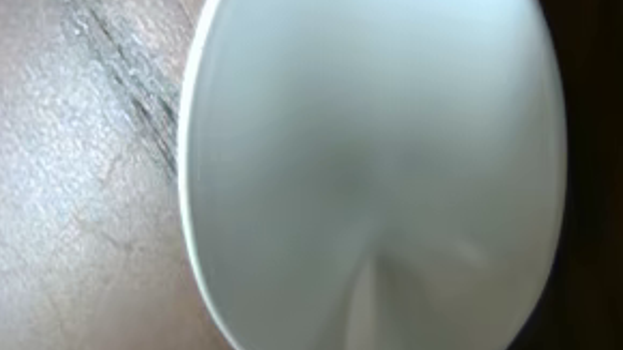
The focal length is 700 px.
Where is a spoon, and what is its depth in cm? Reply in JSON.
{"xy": [372, 112], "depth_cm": 7.2}
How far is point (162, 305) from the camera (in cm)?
8.7
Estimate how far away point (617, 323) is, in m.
0.087
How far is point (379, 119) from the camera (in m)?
0.073
